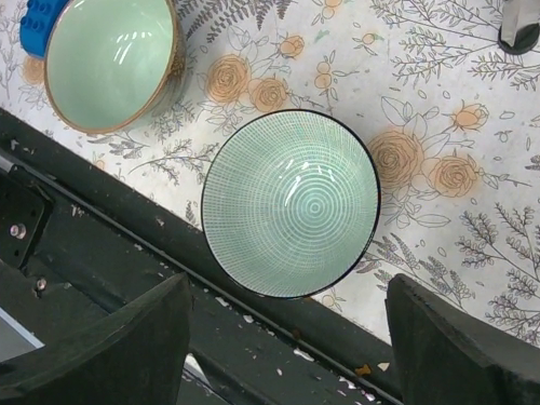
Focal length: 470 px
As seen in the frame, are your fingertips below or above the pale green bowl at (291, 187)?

below

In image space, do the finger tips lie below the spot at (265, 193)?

yes

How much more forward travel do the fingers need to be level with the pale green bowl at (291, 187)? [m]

0.136m

